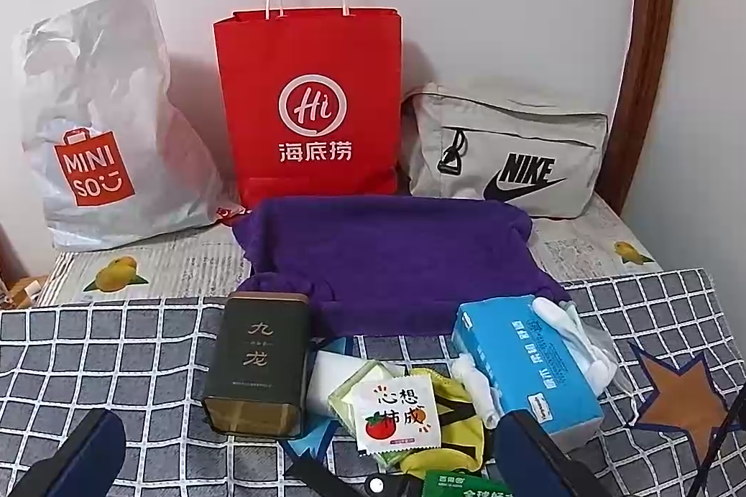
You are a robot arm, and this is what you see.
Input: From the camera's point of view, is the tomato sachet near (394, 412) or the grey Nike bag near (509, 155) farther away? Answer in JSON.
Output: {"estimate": "grey Nike bag"}
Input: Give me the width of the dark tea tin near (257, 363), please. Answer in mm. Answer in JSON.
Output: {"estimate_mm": 82}
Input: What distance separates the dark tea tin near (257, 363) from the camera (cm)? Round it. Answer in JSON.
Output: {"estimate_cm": 35}
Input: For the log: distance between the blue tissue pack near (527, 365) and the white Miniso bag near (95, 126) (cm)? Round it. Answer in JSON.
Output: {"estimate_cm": 50}
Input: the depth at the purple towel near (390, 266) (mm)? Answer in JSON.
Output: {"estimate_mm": 520}
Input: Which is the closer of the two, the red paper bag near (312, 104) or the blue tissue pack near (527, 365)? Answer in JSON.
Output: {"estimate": "blue tissue pack"}
